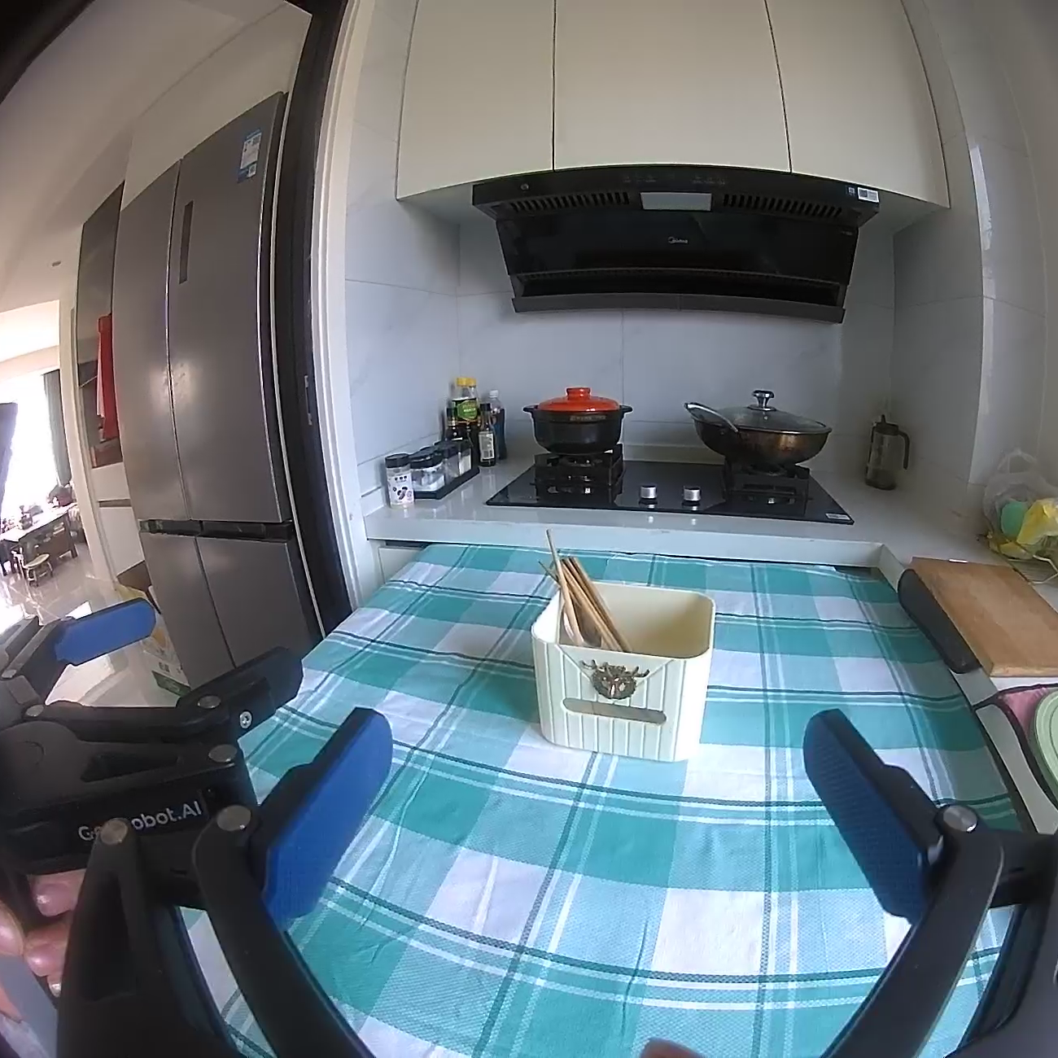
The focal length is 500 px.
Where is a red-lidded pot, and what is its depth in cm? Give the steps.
Position in the image: (574, 424)
Opposite edges: (533, 424), (622, 417)
Span in the image = sqrt((622 - 533)**2 + (424 - 417)**2) = 89 px
Physical span ~ 20.2 cm
Depth = focal length * physical span / span in the image = 500 * 20.2 / 89 = 113.5 cm
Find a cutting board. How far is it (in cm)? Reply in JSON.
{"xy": [1000, 615], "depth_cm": 51.1}
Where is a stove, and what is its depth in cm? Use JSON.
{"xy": [588, 483], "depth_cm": 111.8}
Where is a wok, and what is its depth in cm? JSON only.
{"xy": [751, 435], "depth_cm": 95.4}
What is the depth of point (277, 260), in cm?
70.2
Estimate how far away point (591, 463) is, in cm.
113.8
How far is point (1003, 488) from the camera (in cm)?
73.2
